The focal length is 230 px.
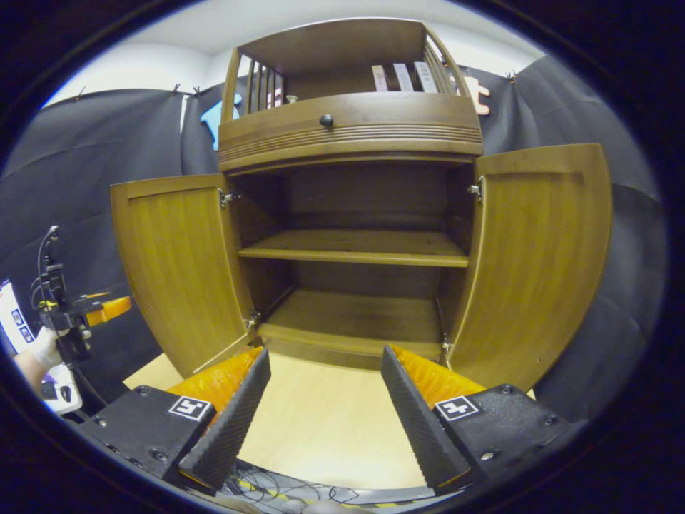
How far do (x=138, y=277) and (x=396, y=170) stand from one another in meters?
0.794

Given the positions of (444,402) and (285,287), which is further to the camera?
(285,287)

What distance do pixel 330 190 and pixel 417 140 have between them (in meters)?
0.465

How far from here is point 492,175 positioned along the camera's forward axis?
28.6cm

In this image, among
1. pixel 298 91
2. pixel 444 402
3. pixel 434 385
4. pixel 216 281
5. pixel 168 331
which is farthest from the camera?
pixel 298 91

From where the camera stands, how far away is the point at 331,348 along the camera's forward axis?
1.869 feet

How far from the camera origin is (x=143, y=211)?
28.6 centimetres

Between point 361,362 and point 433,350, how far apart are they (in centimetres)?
22.2

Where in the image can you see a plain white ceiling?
(267, 28)

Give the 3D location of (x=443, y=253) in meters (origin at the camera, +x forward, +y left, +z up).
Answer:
(0.476, -0.227, 0.011)

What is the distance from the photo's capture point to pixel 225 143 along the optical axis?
1.376ft

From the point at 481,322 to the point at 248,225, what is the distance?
60.9 centimetres

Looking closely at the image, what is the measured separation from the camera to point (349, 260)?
0.470 meters

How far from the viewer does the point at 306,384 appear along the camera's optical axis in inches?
20.54

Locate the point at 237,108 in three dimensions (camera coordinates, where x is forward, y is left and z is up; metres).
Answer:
(0.544, 0.334, 0.567)

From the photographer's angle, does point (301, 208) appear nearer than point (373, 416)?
No

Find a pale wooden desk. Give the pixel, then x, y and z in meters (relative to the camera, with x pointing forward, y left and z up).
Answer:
(323, 422), at (0.393, 0.033, -0.432)

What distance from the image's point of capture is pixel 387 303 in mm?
807

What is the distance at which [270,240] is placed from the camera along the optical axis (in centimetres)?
64.2

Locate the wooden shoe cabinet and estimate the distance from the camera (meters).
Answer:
[352, 128], 0.369 meters
